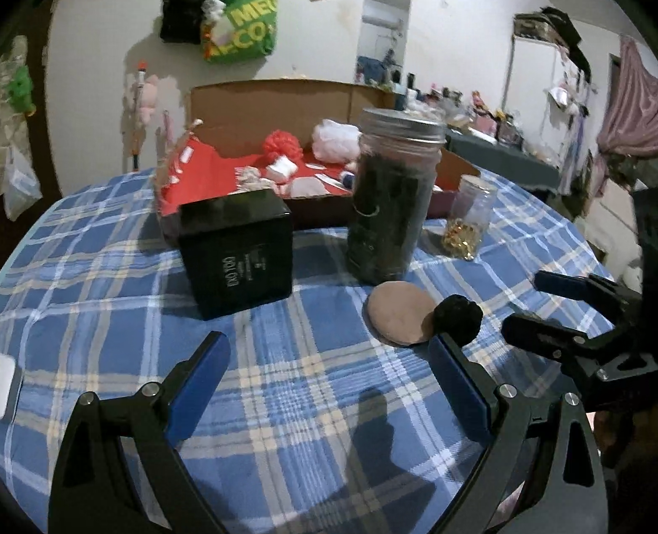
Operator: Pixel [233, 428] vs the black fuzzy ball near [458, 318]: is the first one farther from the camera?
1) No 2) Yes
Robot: 1)
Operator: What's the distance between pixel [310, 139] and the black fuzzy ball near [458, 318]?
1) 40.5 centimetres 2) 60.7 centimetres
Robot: 1)
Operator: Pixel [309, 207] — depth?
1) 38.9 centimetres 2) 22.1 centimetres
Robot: 2)
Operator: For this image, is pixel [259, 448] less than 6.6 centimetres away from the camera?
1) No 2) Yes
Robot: 1)
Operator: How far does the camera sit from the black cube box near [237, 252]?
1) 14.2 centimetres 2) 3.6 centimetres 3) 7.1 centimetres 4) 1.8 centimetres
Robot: 1)
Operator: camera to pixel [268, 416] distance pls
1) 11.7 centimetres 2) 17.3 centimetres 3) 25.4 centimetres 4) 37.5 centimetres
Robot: 1)
